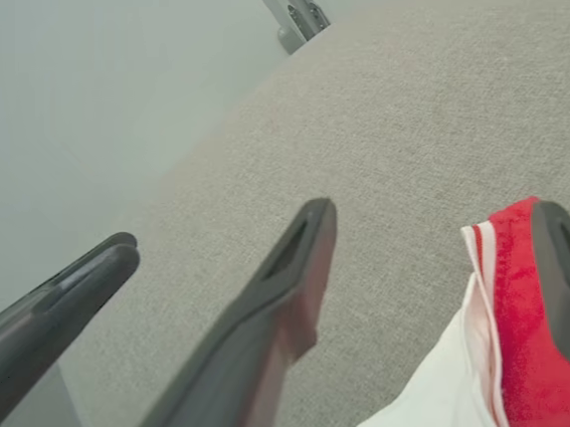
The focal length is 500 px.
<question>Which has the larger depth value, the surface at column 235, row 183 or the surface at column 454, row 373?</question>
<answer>The surface at column 235, row 183 is farther.</answer>
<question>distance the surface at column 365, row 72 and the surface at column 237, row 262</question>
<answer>They're about 7.8 in apart.</answer>
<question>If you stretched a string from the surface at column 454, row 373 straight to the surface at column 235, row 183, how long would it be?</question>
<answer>~11.3 in</answer>
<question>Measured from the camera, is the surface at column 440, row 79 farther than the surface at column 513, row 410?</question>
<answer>Yes</answer>
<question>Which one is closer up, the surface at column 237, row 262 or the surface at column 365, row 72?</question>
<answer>The nearer one is the surface at column 237, row 262.</answer>
